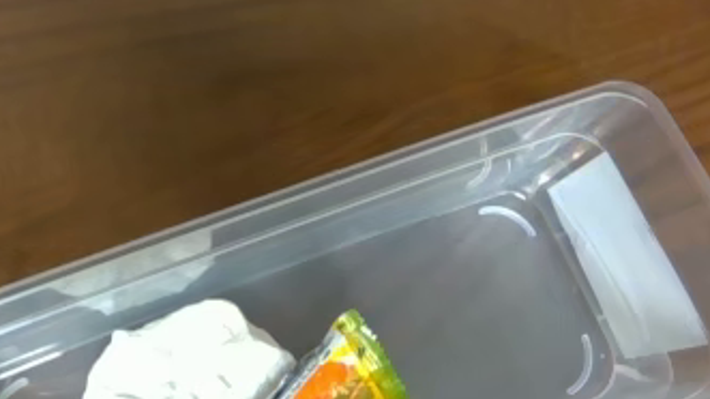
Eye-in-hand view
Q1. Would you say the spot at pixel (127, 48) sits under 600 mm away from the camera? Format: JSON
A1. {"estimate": true}

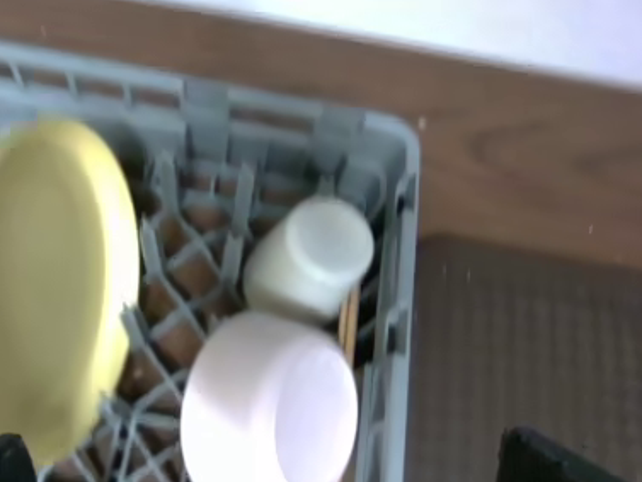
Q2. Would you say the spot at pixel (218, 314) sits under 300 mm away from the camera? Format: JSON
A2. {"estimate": false}

